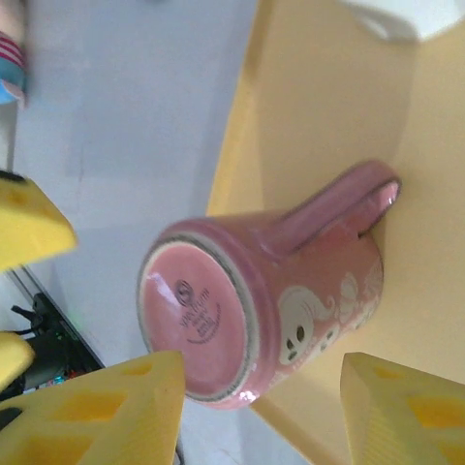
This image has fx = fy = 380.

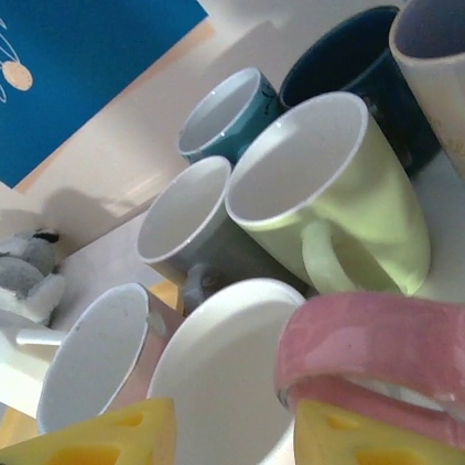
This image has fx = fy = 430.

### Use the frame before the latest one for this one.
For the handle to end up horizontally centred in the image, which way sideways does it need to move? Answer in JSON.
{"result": "left"}

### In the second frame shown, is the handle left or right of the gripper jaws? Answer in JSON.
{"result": "left"}

